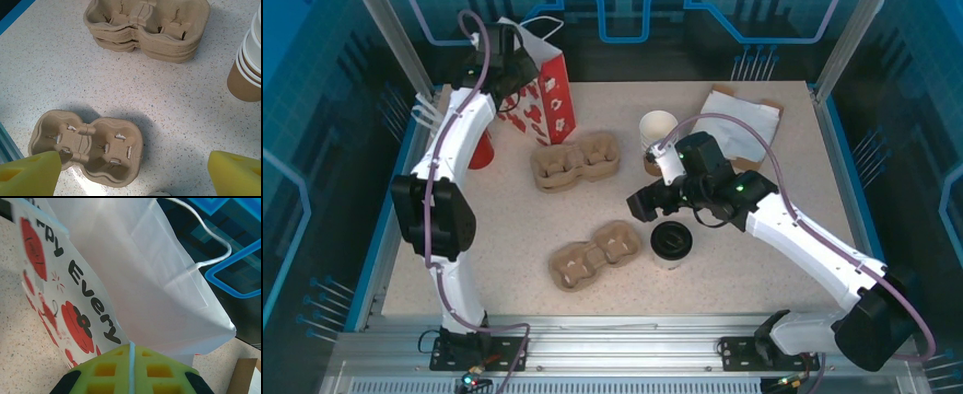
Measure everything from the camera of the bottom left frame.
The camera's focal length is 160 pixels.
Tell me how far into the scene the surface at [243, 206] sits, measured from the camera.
21.7 centimetres

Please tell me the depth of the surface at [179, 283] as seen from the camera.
21.8 centimetres

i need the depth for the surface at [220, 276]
33.3 centimetres

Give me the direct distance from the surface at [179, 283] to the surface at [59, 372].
26.5 centimetres

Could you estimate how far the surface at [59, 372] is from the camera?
29.3 centimetres

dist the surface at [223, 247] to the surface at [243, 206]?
7.1 centimetres

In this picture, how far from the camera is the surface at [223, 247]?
27.6 centimetres

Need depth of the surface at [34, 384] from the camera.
27.1 centimetres

